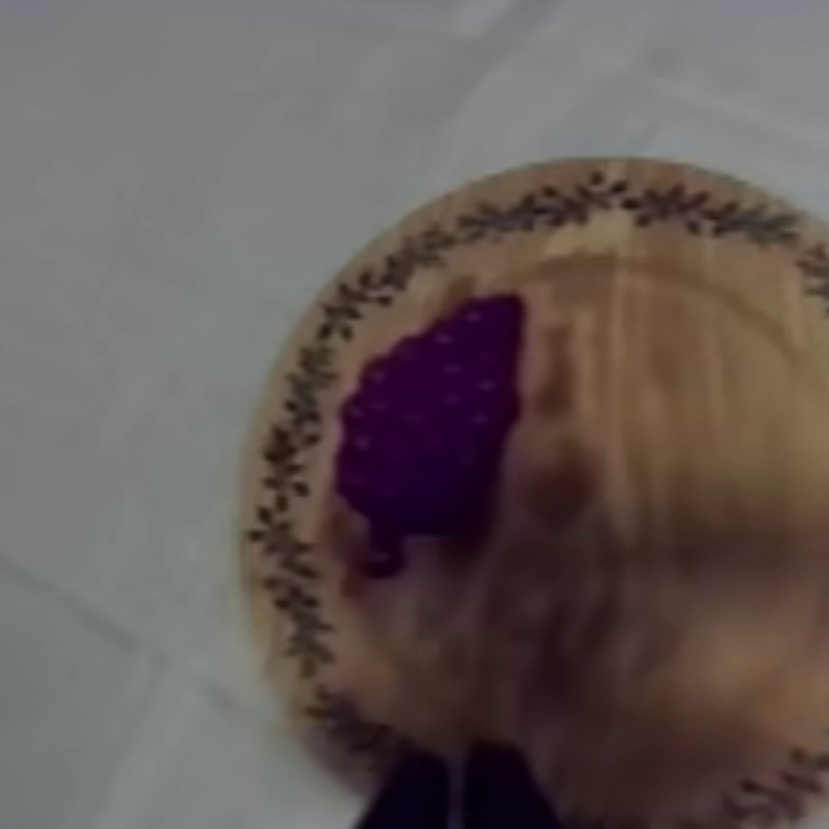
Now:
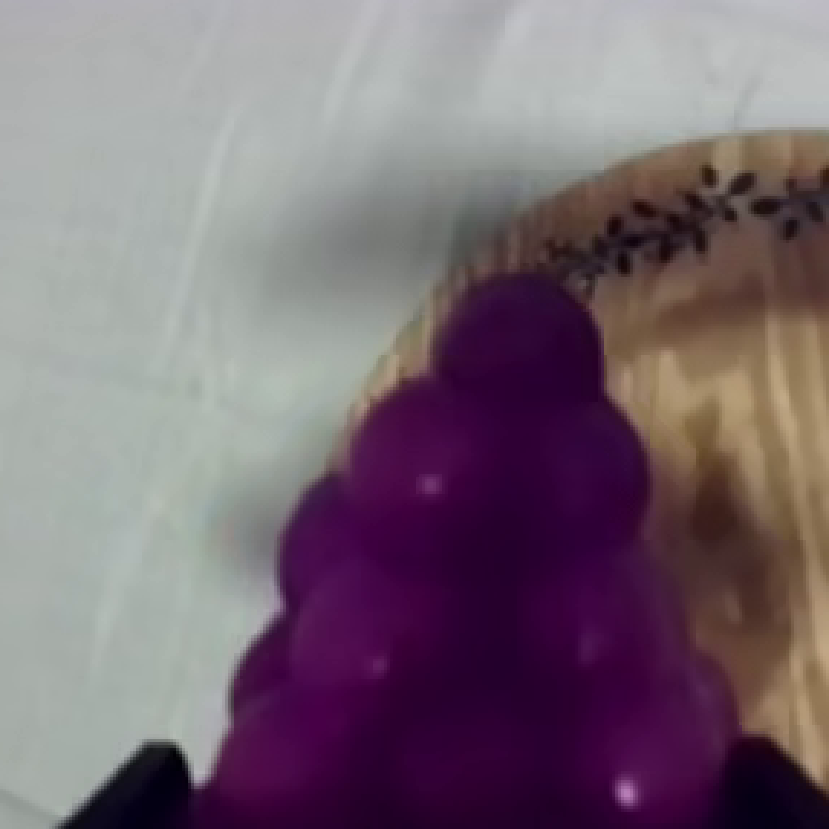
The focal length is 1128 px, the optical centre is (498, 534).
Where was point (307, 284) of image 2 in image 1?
[313, 219]
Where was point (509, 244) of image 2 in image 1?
[455, 200]
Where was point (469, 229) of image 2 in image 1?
[432, 190]
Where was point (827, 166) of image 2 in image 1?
[677, 185]
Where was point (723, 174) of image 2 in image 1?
[608, 179]
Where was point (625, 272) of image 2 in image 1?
[528, 231]
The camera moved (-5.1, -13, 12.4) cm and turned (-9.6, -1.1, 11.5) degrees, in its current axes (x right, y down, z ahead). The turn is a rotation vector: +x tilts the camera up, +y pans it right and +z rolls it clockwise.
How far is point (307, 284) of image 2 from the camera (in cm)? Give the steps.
Match in image 1: (313, 219)
Lens distortion: too large to triangulate
Estimated depth ≈ 35.8 cm
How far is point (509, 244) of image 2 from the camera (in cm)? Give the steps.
Match in image 1: (455, 200)
Lens distortion: too large to triangulate
Estimated depth ≈ 33.5 cm
